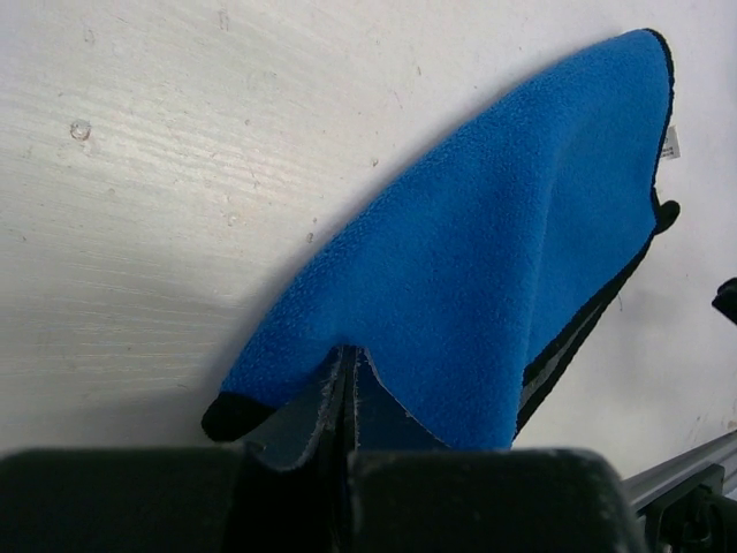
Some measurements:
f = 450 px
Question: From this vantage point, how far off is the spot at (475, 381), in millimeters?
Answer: About 166 millimeters.

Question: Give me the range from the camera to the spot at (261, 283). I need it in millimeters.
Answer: About 133 millimeters.

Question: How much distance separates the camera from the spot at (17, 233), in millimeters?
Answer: About 96 millimeters.

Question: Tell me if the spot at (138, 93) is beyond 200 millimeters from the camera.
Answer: No.

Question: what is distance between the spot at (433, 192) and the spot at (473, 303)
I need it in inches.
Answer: About 1.7 inches.

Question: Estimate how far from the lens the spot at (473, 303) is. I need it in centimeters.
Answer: About 16.9 centimeters.

